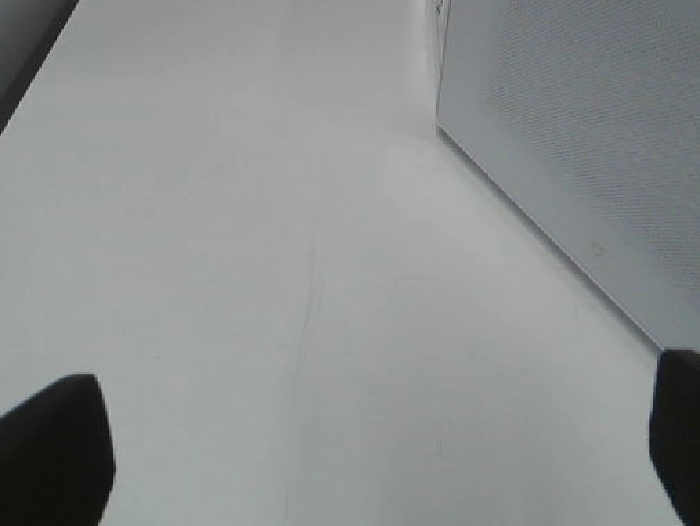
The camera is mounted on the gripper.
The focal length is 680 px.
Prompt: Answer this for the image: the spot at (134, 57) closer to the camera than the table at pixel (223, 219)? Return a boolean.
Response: false

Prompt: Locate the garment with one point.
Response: I can't tell, because I don't see any garment.

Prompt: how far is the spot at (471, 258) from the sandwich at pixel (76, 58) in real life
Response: I can't answer that: there isn't a sandwich in the photo.

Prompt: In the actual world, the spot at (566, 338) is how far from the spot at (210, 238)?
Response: 24.5cm

